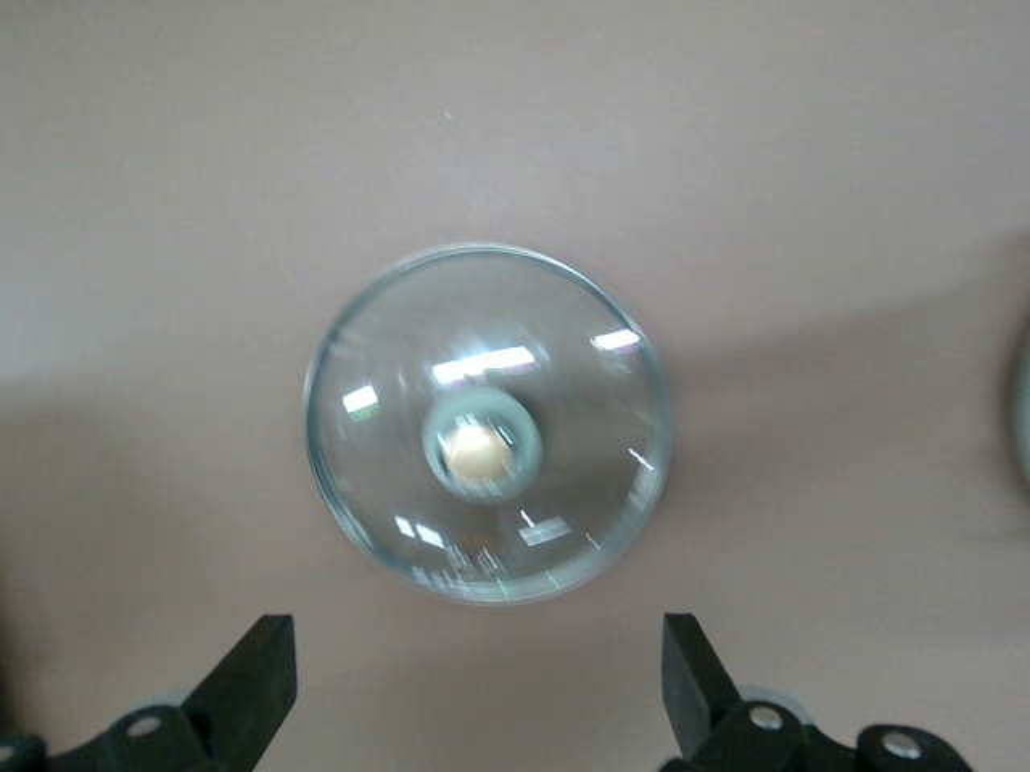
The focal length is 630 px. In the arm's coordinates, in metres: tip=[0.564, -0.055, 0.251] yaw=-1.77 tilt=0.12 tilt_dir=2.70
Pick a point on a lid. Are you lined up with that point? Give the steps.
Lid: at (486, 422)
Spot straight below the gripper: (514, 414)
Gap right in the picture ≈ -0.017 m
Gap up in the picture ≈ -0.002 m
Picture right, in the arm's axes = (cos(yaw), sin(yaw)) = (cos(-1.77), sin(-1.77)) = (-0.198, -0.980)
Picture up, in the arm's axes = (-sin(yaw), cos(yaw)) = (0.980, -0.198)
Move = gap right * picture right + gap up * picture up = -0.017 * (-0.198, -0.980) + (-0.002) * (0.980, -0.198) = (0.001, 0.017) m
Goal = tip + move = (0.564, -0.055) + (0.001, 0.017) = (0.565, -0.038) m
Distance to move = sqrt(0.001^2 + 0.017^2) = 0.017 m
Lined up (within 0.02 m)? 0.017 < 0.02, so yes
